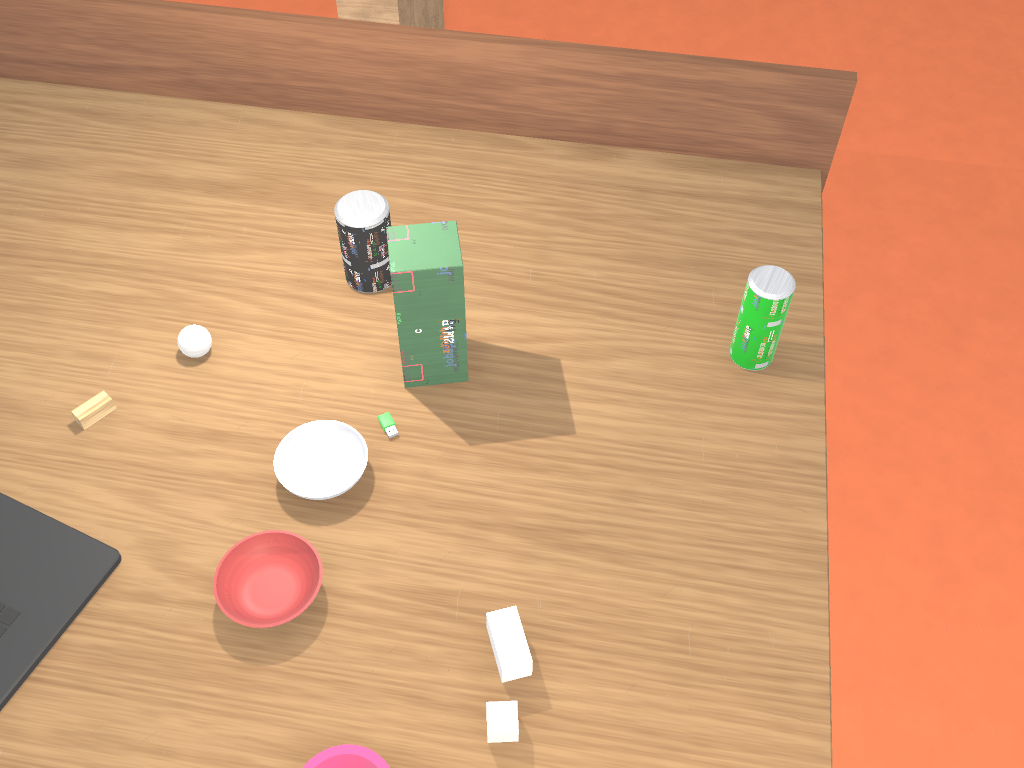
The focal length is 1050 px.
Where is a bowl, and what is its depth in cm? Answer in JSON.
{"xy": [321, 459], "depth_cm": 118.0}
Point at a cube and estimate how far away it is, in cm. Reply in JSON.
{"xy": [502, 721], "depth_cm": 97.1}
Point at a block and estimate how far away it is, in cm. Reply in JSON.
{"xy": [509, 644], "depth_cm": 101.3}
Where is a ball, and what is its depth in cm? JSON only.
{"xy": [194, 341], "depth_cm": 124.7}
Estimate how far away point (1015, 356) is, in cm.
209.4
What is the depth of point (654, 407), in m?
1.233
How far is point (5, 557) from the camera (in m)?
1.093
